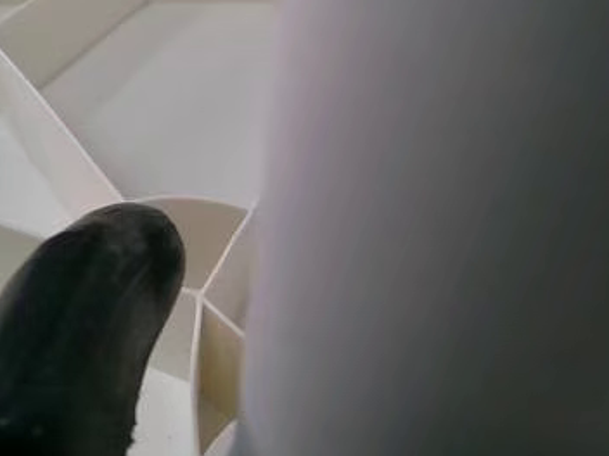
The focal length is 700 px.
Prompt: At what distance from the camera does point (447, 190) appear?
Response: 0.051m

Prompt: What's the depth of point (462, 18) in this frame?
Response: 0.046m

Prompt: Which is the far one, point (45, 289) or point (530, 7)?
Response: point (45, 289)

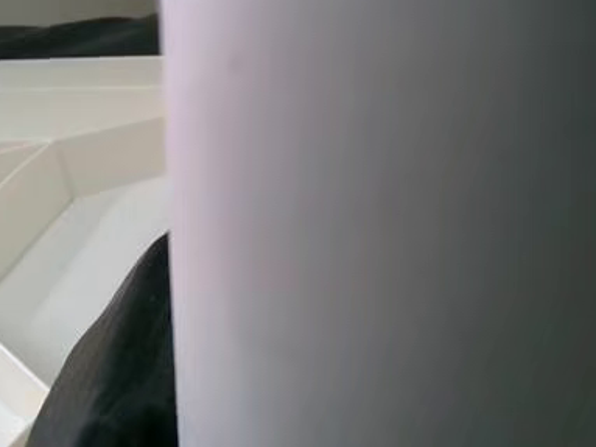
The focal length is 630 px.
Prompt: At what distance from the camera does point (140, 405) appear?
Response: 0.063m

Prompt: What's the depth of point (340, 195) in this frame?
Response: 0.051m

